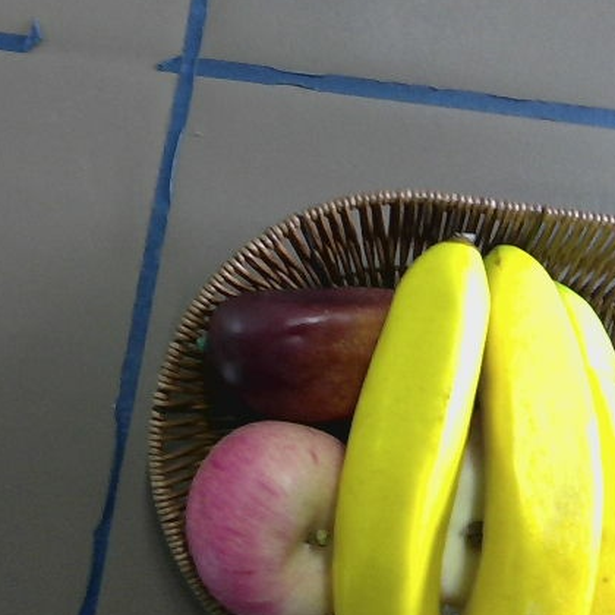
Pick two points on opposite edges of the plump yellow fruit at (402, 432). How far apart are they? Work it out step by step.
True span ≈ 4.1 cm
Endpoints: (352, 424), (465, 443)
Span in pixels = sqrt((465 - 352)^2 + (443 - 424)^2) = 115 px
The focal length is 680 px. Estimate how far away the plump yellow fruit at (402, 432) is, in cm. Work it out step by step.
Depth = focal length * true span / span in pixels = 680 * 4.1 / 115 = 24.2 cm
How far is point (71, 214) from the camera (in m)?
0.373
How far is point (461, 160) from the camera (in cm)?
35.3
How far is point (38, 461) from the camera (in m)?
0.368
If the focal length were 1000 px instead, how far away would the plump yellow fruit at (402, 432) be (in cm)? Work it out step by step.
Depth = focal length * true span / span in pixels = 1000 * 4.1 / 115 = 35.7 cm
